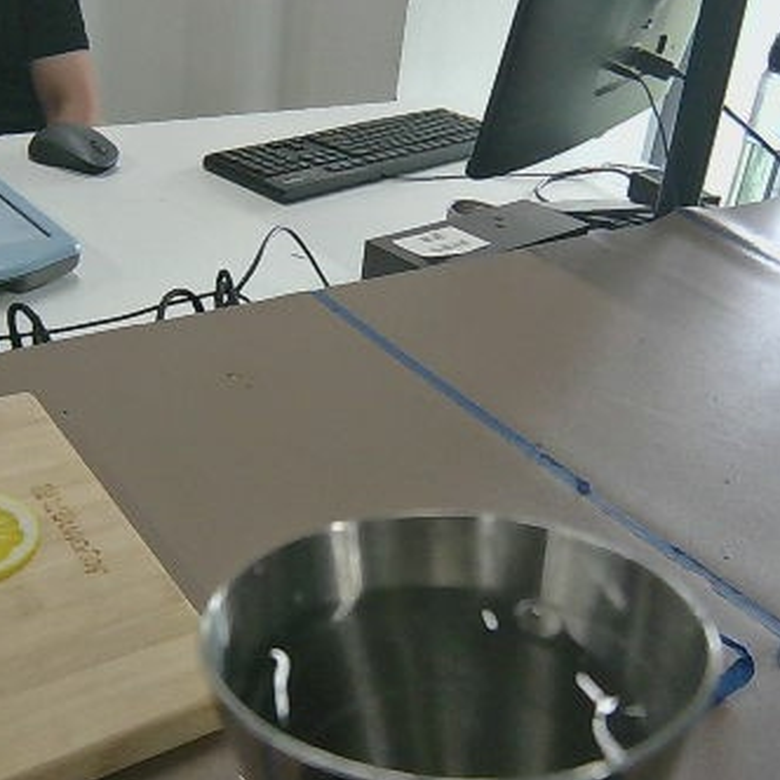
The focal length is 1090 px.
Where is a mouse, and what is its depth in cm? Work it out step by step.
Location: (69, 146)
Endpoints: (33, 138), (118, 156)
Apparent span = √((118 - 33)² + (156 - 138)²) = 87 px
Real span ≈ 9.6 cm
Distance = focal length × real span / apparent span = 1090 × 9.6 / 87 = 120.3 cm
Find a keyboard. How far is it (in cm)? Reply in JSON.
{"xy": [325, 160], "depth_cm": 129.1}
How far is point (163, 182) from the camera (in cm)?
121.7
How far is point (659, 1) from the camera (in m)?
1.04
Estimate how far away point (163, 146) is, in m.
1.32
